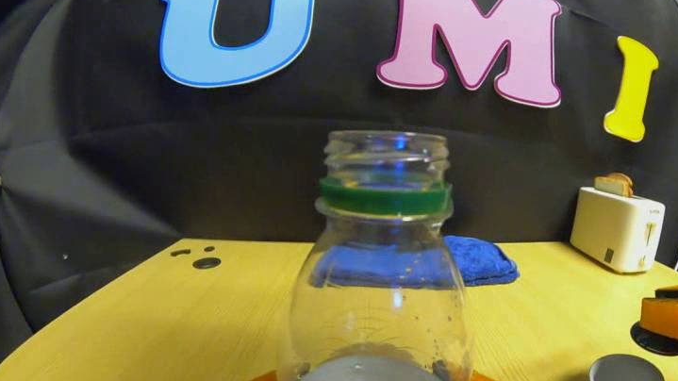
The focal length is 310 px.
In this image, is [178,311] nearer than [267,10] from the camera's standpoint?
Yes

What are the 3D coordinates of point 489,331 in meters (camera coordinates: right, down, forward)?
(0.160, 0.169, 0.260)

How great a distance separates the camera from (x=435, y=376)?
0.224 ft

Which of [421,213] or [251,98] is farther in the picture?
[251,98]

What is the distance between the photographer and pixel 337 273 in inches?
3.09

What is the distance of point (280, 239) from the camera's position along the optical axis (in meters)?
0.532

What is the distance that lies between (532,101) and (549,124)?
0.218 ft

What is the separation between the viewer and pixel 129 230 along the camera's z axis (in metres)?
0.502

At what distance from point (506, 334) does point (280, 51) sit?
0.526 meters

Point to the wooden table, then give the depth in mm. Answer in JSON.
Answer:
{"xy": [145, 326], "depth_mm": 266}

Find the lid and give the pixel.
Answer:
(658, 344)

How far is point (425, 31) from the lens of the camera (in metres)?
0.404

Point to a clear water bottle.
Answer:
(376, 338)

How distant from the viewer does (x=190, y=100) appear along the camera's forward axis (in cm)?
44.3

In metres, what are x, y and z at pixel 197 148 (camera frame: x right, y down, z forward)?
(-0.240, -0.087, 0.471)

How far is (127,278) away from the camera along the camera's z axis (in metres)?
0.383

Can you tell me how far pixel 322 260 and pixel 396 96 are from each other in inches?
16.49

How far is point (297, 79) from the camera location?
439mm

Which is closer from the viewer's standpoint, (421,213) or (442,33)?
(421,213)

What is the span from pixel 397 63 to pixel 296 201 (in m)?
0.302
